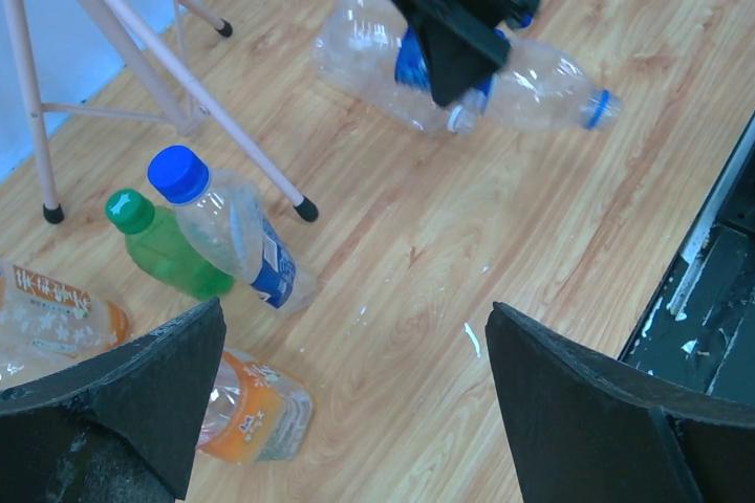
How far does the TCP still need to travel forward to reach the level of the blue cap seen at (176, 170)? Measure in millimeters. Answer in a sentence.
I'd say 116 millimeters.
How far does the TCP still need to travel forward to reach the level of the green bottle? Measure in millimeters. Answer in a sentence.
I'd say 155 millimeters.
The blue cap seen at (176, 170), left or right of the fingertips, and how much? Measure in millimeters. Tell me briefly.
102 millimeters to the left, more or less.
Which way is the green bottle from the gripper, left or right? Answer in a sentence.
The answer is left.
